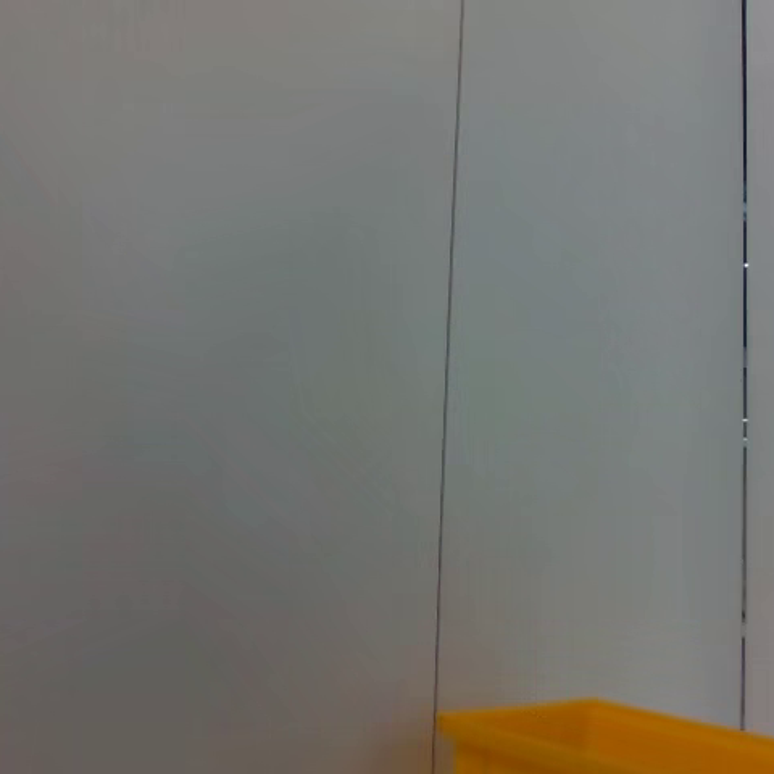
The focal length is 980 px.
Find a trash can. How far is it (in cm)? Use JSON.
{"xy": [611, 740], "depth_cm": 61.9}
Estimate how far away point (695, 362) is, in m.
0.861
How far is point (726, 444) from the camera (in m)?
0.887
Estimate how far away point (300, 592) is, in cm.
56.0
